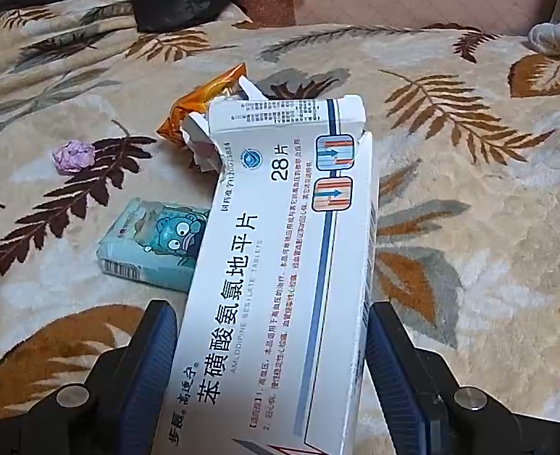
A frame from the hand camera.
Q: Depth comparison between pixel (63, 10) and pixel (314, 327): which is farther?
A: The more distant is pixel (63, 10).
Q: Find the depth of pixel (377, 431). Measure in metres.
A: It's roughly 0.178m from the lens.
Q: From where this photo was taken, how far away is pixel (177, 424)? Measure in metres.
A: I'd estimate 0.105m.
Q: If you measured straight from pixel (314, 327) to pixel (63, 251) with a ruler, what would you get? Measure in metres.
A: Approximately 0.220m.
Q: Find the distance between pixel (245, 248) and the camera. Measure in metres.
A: Looks like 0.127m.
